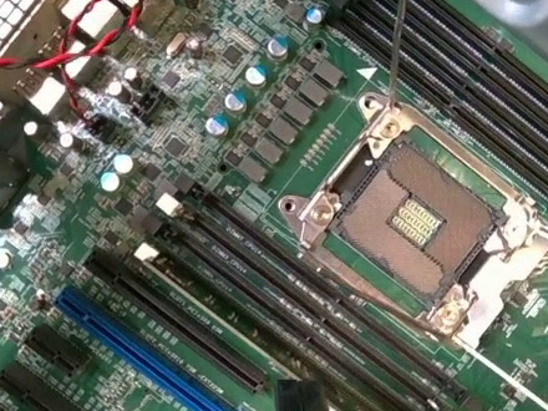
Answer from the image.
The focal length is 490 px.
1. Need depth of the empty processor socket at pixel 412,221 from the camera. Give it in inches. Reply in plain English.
I'd estimate 8.4 inches.
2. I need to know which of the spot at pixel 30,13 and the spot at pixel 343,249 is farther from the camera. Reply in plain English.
The spot at pixel 343,249 is the more distant one.
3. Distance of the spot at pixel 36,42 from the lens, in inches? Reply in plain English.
7.2 inches, roughly.
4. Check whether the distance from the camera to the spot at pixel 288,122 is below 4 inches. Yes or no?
no
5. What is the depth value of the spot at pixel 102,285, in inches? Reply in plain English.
About 8.2 inches from the camera.
